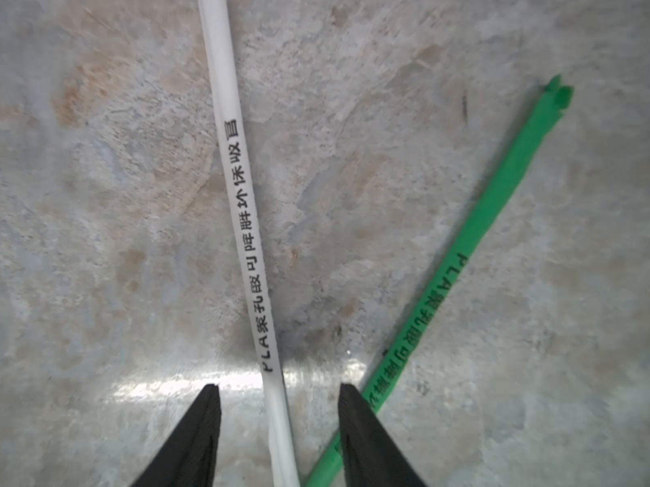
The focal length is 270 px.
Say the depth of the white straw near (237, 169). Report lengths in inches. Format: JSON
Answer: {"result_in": 3.8}
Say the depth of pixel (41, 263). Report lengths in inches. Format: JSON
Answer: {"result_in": 3.7}
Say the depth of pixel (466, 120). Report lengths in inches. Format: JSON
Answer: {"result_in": 4.3}
